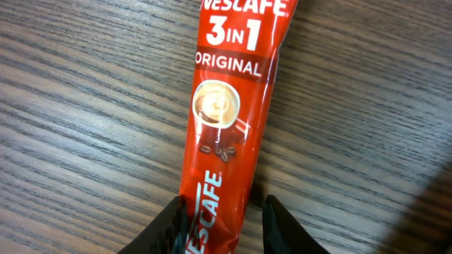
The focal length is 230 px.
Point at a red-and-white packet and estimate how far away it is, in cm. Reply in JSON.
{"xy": [244, 25], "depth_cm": 6.7}
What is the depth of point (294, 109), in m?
0.087
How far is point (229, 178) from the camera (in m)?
0.080
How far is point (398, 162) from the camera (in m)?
0.091
